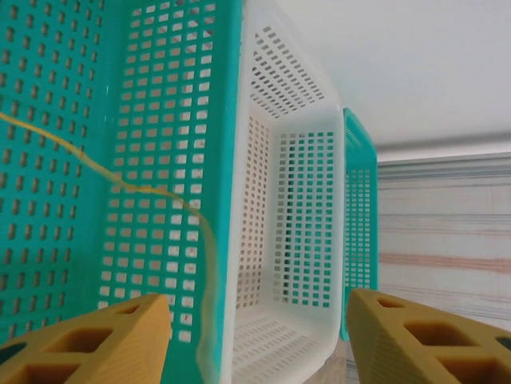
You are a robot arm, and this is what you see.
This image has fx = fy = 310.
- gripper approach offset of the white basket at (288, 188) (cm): 35
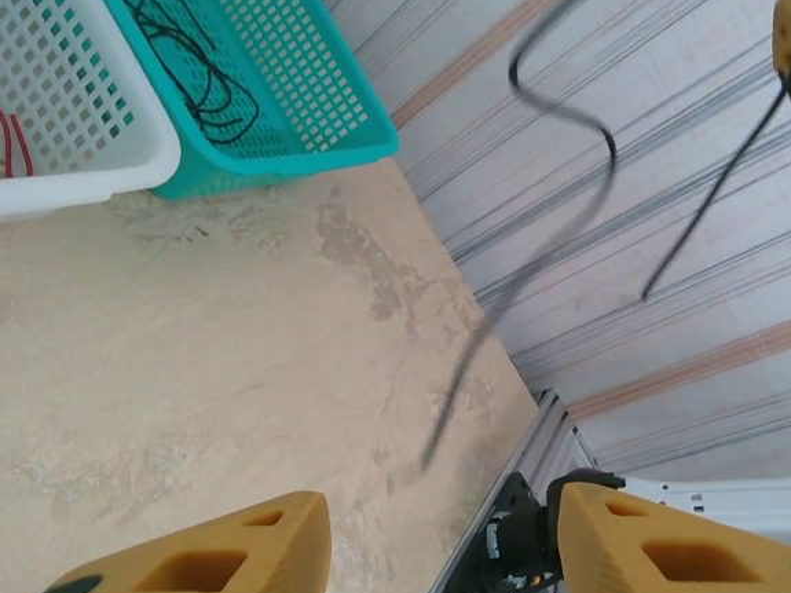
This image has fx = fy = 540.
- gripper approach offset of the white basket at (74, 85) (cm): 30
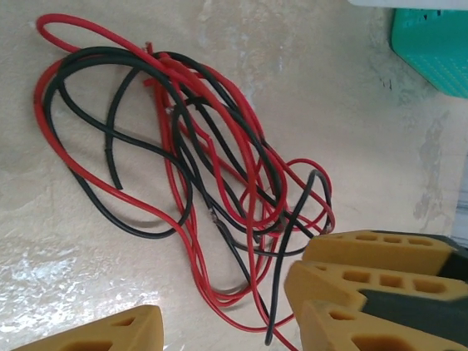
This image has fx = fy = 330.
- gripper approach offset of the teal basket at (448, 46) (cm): 24
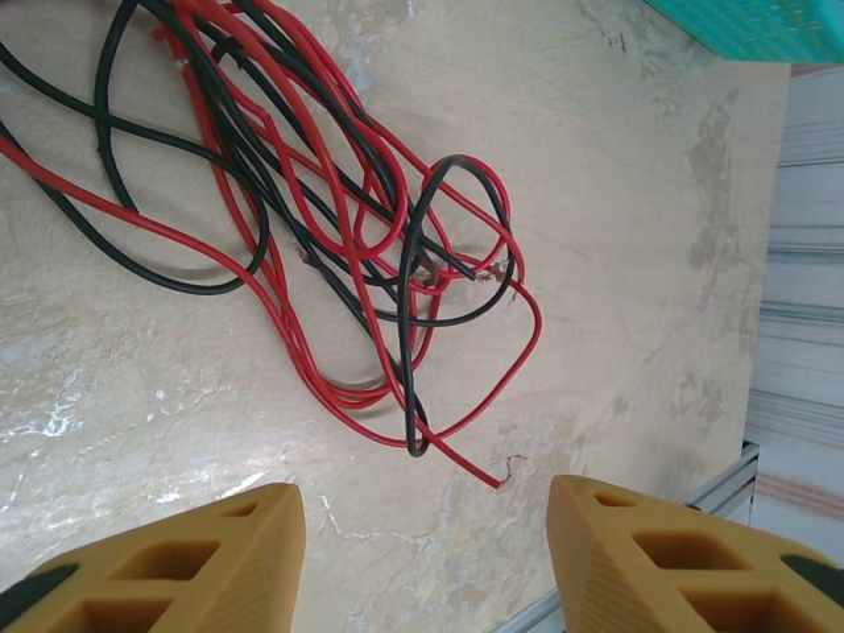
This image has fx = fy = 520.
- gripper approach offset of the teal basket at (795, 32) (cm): 29
